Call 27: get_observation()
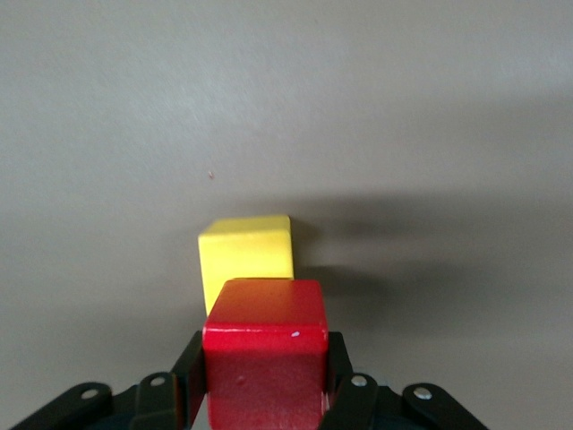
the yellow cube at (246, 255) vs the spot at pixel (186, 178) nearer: The yellow cube at (246, 255).
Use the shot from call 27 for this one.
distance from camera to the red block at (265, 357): 0.138 m.
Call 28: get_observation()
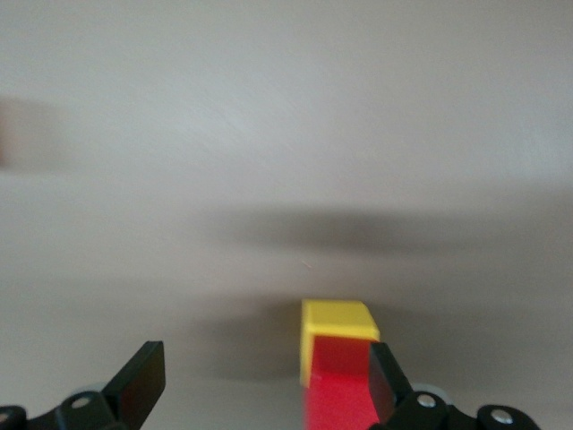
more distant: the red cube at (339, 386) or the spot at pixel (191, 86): The spot at pixel (191, 86).
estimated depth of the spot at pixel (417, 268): 0.282 m.
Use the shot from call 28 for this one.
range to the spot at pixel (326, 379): 0.211 m.
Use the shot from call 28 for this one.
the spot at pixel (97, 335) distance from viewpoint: 0.296 m.
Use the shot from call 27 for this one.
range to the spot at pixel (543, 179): 0.229 m.
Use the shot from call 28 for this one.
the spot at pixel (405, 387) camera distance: 0.115 m.
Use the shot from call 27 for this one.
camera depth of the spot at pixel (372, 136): 0.223 m.
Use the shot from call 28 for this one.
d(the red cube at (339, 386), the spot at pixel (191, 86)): 0.237 m.
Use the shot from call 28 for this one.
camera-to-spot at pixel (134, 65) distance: 0.264 m.
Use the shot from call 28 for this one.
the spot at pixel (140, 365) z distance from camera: 0.127 m.
